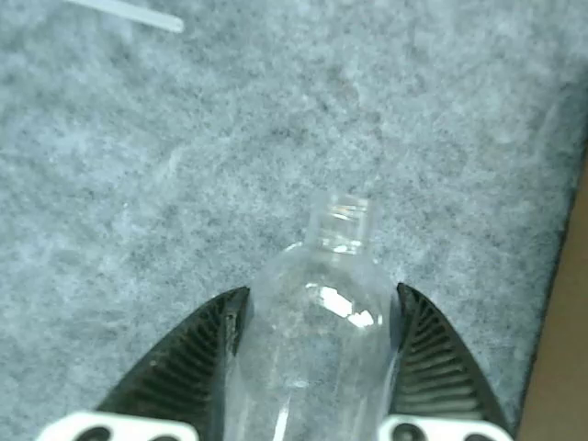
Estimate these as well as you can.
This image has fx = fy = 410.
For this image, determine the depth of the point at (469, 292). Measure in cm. ~13.2 centimetres
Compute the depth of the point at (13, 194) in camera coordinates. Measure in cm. ~11.9 centimetres
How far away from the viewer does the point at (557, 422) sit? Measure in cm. ~11.9 centimetres
